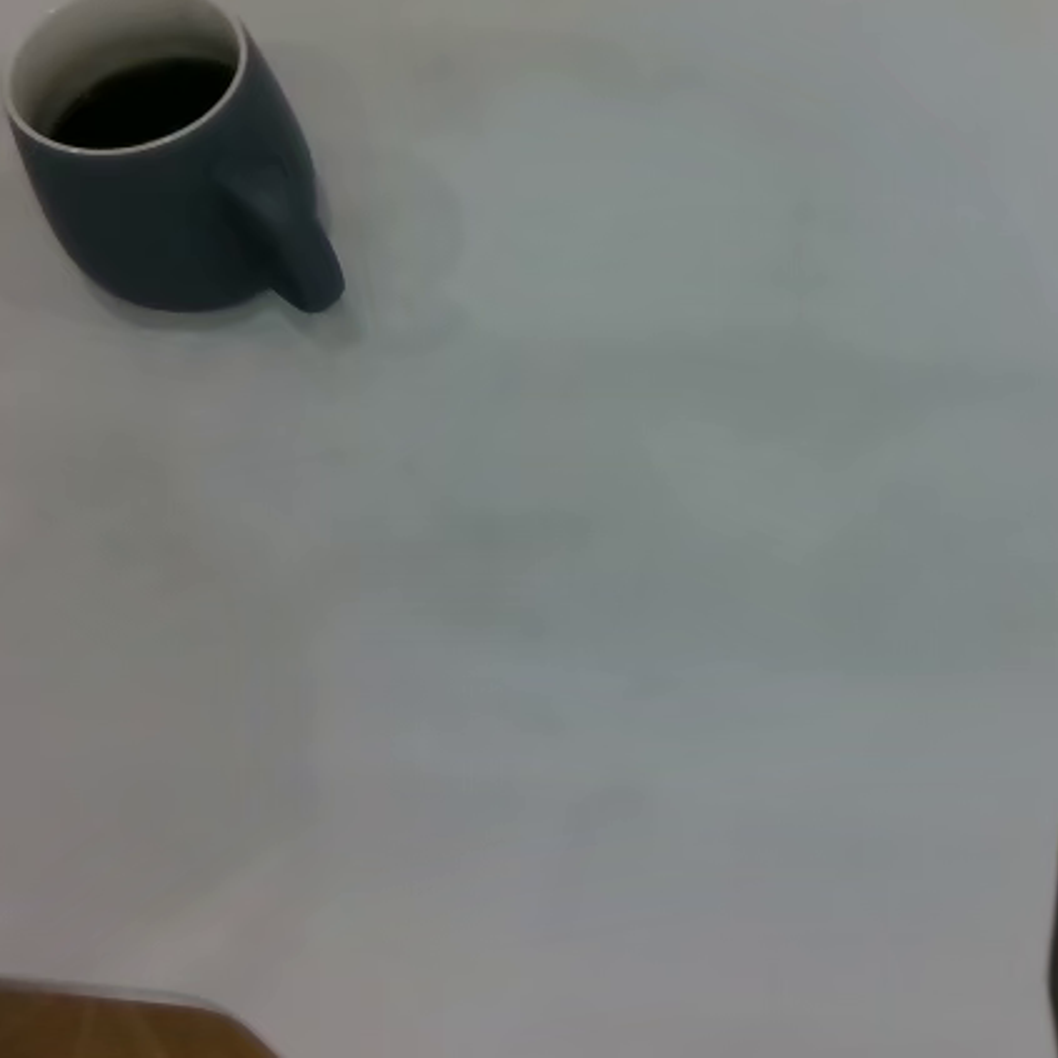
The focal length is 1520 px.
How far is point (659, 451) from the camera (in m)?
0.547
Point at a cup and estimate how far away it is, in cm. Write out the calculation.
Position in the image: (188, 83)
Endpoints: (46, 215), (293, 116)
Apparent span = sqrt((293 - 46)^2 + (215 - 116)^2) = 266 px
Real span: about 9.2 cm
Depth = focal length * real span / apparent span = 1520 * 9.2 / 266 = 52.6 cm
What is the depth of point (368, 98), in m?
0.630
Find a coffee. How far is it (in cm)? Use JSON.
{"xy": [138, 106], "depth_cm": 54.5}
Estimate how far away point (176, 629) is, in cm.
51.4
